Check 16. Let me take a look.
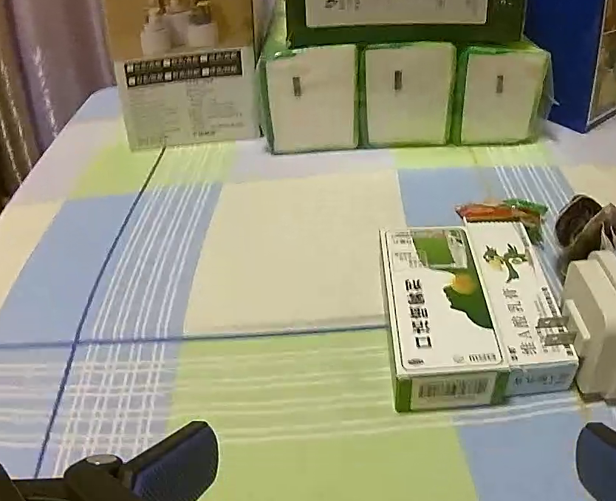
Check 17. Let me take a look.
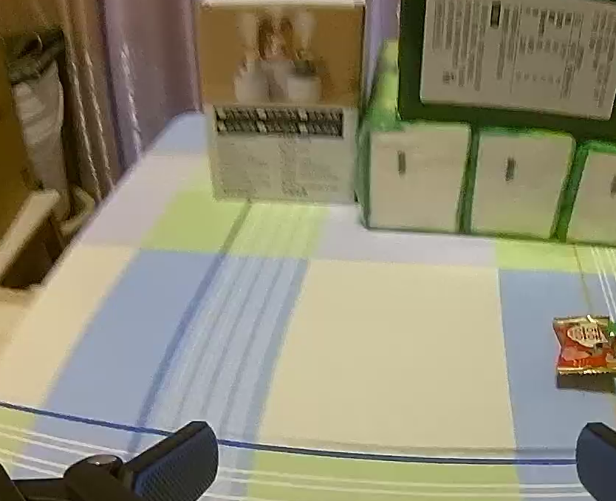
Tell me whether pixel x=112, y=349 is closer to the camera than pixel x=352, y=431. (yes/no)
no

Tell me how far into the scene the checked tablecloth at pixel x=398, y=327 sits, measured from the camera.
It's about 36.5 centimetres away.

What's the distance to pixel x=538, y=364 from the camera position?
About 33.0 centimetres.

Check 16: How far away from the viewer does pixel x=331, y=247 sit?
The camera is 38.1 centimetres from pixel x=331, y=247.

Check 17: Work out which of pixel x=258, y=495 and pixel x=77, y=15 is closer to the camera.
Pretty sure it's pixel x=258, y=495.

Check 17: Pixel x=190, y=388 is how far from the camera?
It's 33.1 centimetres away.

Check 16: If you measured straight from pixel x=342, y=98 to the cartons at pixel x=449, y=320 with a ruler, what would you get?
About 25.3 centimetres.

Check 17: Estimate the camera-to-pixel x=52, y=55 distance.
I'd say 127.0 centimetres.

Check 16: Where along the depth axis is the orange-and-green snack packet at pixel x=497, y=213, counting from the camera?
It's 35.0 centimetres away.

